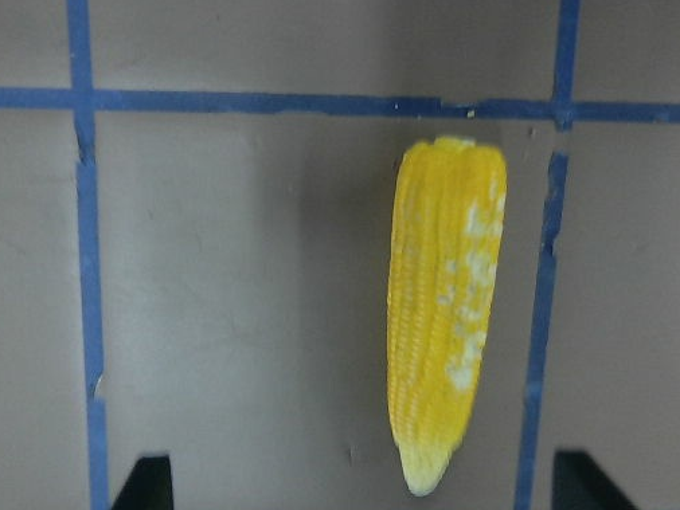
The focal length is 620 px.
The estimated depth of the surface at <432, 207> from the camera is 282 mm.
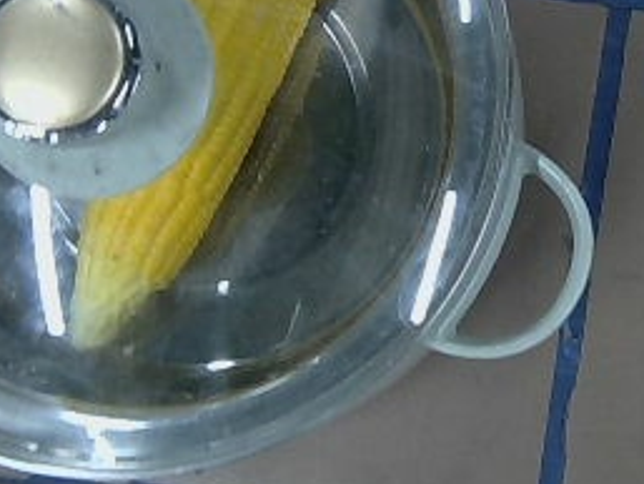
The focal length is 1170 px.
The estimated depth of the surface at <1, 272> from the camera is 439 mm.
